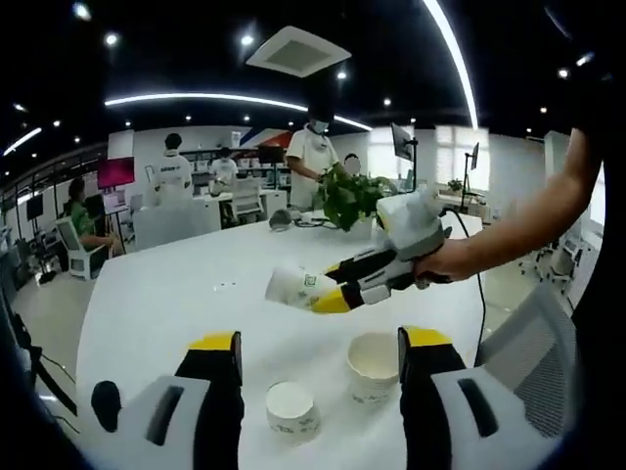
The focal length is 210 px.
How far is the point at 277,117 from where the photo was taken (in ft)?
17.377

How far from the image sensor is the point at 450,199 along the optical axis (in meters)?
3.039

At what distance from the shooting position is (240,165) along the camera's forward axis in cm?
519.5

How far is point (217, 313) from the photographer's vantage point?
0.414 meters

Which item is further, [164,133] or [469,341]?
[164,133]

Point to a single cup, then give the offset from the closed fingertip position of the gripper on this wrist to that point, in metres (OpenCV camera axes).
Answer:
(292,409), offset (-0.023, 0.127, 0.028)

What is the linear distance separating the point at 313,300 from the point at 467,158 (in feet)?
10.351

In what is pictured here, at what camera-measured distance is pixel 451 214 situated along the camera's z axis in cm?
150.7

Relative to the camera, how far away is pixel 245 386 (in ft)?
0.799

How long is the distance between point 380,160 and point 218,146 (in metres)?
4.540

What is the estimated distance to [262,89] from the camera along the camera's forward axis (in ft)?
10.907

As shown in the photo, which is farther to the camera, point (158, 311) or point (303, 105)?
point (303, 105)

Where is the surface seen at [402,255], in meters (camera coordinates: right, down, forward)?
(0.096, 0.023, 0.221)

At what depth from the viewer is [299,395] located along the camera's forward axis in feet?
0.566

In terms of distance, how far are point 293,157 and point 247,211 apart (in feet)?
5.525

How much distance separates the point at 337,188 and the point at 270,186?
4.020m

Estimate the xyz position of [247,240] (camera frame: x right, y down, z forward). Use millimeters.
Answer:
(-326, 27, 926)

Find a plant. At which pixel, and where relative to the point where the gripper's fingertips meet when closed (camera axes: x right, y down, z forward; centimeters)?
(346, 194), offset (11.5, -20.7, 67.1)

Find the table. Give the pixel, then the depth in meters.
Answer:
(176, 295), 0.460 meters

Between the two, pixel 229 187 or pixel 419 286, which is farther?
pixel 229 187
